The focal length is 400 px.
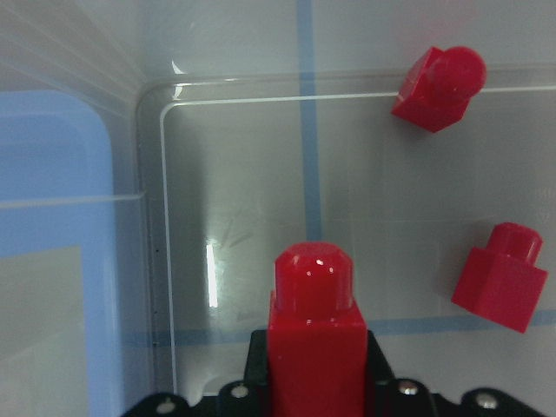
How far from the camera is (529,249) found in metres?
0.214

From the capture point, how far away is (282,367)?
0.133 metres

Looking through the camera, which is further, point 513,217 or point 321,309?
point 513,217

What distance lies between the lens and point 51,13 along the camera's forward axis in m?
0.191

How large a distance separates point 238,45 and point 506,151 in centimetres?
16.5

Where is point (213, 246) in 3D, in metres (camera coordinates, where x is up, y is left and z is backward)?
(-0.023, 0.041, -0.239)

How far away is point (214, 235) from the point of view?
0.237 metres

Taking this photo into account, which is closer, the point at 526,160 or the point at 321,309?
the point at 321,309

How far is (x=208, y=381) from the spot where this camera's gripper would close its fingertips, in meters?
0.110

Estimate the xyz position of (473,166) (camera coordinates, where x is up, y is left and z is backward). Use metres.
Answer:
(0.024, -0.111, -0.231)

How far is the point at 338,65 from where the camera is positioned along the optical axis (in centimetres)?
23.0

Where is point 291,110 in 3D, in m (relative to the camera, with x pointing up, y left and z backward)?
(0.056, -0.006, -0.232)

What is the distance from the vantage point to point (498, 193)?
23.3cm

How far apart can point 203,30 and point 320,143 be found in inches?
3.55

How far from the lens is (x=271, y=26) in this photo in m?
0.223

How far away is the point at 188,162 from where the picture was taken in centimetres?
23.2

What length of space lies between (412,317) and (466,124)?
11.6cm

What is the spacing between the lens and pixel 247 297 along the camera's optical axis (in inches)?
9.46

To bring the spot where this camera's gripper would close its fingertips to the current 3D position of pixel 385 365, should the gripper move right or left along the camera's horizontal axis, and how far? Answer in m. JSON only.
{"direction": "right", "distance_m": 0.023}

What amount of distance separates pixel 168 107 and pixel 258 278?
113 mm

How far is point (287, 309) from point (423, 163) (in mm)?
135

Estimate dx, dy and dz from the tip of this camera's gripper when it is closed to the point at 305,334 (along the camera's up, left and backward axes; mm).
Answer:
(17, 4, 27)

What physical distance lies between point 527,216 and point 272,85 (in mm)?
167

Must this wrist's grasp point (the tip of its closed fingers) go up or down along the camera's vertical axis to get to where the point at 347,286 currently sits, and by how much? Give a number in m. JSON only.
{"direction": "up", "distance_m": 0.031}
